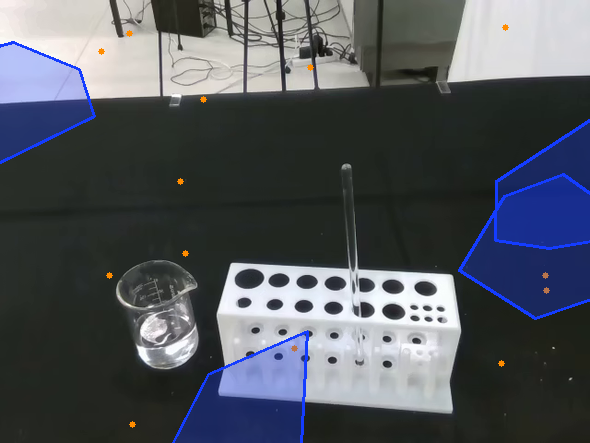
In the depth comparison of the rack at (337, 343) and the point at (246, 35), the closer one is the rack at (337, 343).
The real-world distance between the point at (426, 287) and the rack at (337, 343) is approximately 109 mm.
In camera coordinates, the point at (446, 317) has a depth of 523 mm.
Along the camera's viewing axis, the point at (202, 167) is 874 mm out.
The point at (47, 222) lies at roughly 783 mm from the camera.
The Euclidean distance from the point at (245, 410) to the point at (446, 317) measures 215 mm.
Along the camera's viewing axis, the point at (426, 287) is 564 mm out.
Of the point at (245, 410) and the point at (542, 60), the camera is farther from the point at (542, 60).
